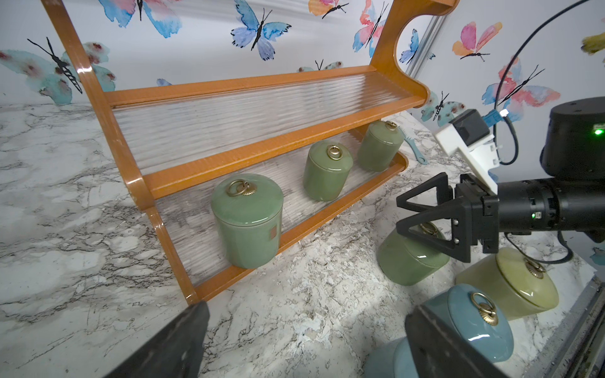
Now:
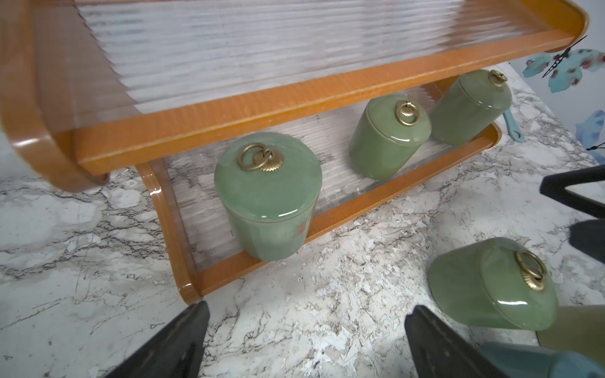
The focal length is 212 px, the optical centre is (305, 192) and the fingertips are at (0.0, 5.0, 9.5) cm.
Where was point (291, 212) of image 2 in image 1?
[265, 218]
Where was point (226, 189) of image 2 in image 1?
[221, 210]
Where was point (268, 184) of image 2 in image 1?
[248, 203]
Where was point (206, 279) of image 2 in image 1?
[204, 290]
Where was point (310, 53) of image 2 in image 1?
[267, 123]
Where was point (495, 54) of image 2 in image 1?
[385, 110]
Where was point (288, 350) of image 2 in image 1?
[276, 338]
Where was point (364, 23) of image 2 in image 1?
[304, 98]
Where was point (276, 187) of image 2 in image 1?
[253, 204]
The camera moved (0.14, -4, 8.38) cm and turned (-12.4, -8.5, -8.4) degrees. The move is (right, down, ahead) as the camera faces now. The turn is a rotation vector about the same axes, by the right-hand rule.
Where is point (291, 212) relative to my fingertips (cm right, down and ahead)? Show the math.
Same point in image 1: (265, 218)
Lens distortion: small
Without the rotation = (265, 218) rotated by (12.4, 8.5, 8.4) degrees = (297, 168)
Disparity in y = 168 − 212 = -44 px
Pixels from centre = 168 − 192 = -24 px
Depth = (focal length × move down − pixels from centre × move ahead) / disparity = (212 × (-4) − (-24) × 8.38) / (-44) = (-848 − (-201.12)) / (-44) = -646.88 / (-44) = 14.7 cm
Right of the camera = (x − centre x) × depth / focal length = (291 − 305) × 14.7 / 212 = -1.0 cm
Down from the camera = (y − centre y) × depth / focal length = (212 − 192) × 14.7 / 212 = 1.4 cm
Offset = (right, down, depth) − fingertips = (-1.0, 1.4, 14.7) − (0.0, 5.0, 9.5) = (-1.0, -3.6, 5.2) cm
Would the fingertips close on that exact spot? no
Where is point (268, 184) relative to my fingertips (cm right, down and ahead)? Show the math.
Same point in image 1: (248, 203)
Lens distortion: small
Without the rotation = (248, 203) rotated by (12.4, 8.5, 8.4) degrees = (282, 151)
Disparity in y = 151 − 184 = -33 px
Pixels from centre = 151 − 192 = -41 px
Depth = (focal length × move down − pixels from centre × move ahead) / disparity = (212 × (-4) − (-41) × 8.38) / (-33) = (-848 − (-343.58)) / (-33) = -504.42 / (-33) = 15.3 cm
Right of the camera = (x − centre x) × depth / focal length = (268 − 305) × 15.3 / 212 = -2.7 cm
Down from the camera = (y − centre y) × depth / focal length = (184 − 192) × 15.3 / 212 = -0.6 cm
Offset = (right, down, depth) − fingertips = (-2.7, -0.6, 15.3) − (0.0, 5.0, 9.5) = (-2.7, -5.6, 5.8) cm
Would the fingertips close on that exact spot? no
